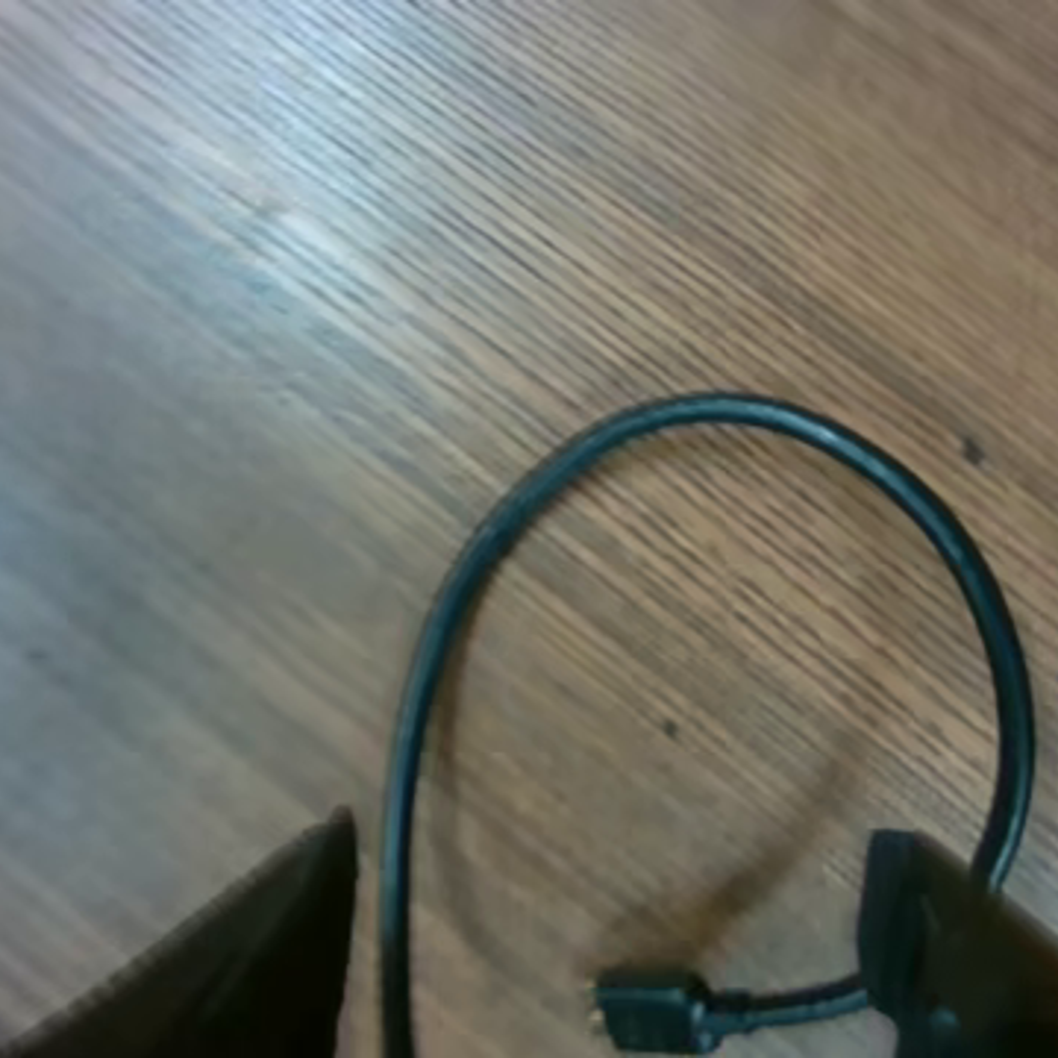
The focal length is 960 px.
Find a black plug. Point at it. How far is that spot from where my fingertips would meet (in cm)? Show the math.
Where the fingertips would meet: at (620, 876), depth ≈ 9.5 cm
Black plug: at (653, 1000), depth ≈ 17.7 cm
Ahead = object depth − fingertip depth = 17.7 − 9.5 = 8.2 cm
Right of the fingertips ≈ 0.6 cm
Down from the fingertips ≈ 5.4 cm
Distance = √(ahead² + right² + down²) = √(8.2² + 0.6² + 5.4²) = 9.8 cm
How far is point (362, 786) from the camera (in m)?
0.185
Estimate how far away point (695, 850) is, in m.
0.180
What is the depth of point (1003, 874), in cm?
17.4
